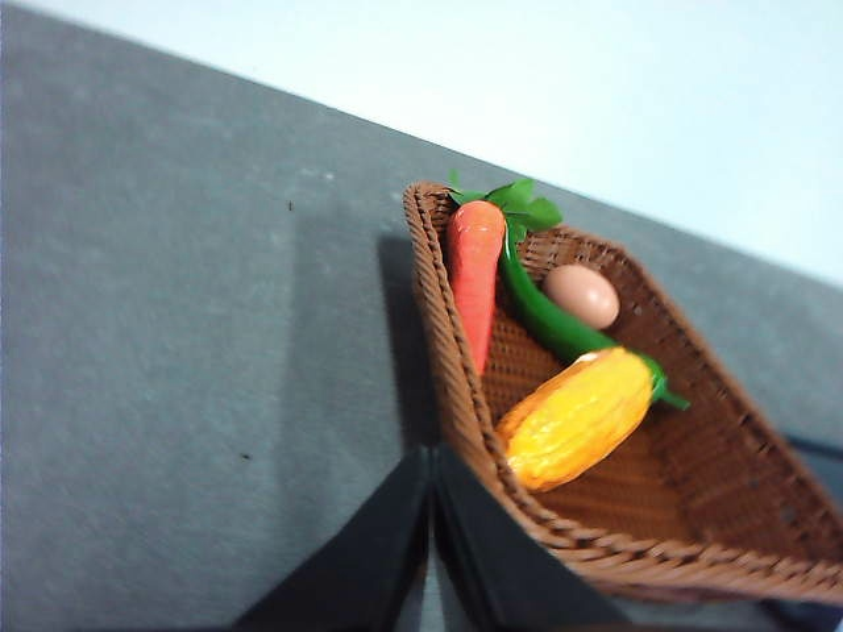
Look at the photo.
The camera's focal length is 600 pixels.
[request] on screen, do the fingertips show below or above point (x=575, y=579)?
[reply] above
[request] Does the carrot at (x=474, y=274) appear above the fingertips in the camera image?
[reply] yes
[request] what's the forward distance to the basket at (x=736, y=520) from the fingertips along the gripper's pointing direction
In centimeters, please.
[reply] 14.7 centimeters
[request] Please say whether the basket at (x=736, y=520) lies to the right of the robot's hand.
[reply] yes
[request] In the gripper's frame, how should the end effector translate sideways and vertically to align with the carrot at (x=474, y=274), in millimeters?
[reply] 26 millimeters to the right, then 34 millimeters down
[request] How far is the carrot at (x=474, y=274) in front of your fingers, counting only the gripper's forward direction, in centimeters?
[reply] 25.0 centimeters
